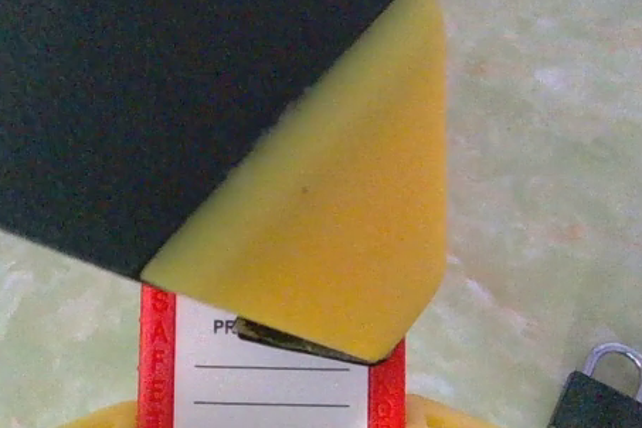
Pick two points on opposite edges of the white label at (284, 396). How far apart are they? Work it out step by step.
Physical size ≈ 2.7 cm
Edge pixels: (174, 394), (368, 399)
Apparent size = √((368 − 174)² + (399 − 394)²) = 194 px
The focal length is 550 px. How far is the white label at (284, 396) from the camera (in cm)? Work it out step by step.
Distance from the camera = focal length × physical size / apparent size = 550 × 2.7 / 194 = 7.7 cm
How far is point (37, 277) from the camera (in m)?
0.327
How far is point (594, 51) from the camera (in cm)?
33.7
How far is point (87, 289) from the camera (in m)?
0.317
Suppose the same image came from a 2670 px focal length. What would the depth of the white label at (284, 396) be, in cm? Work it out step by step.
Distance from the camera = focal length × physical size / apparent size = 2670 × 2.7 / 194 = 37.2 cm
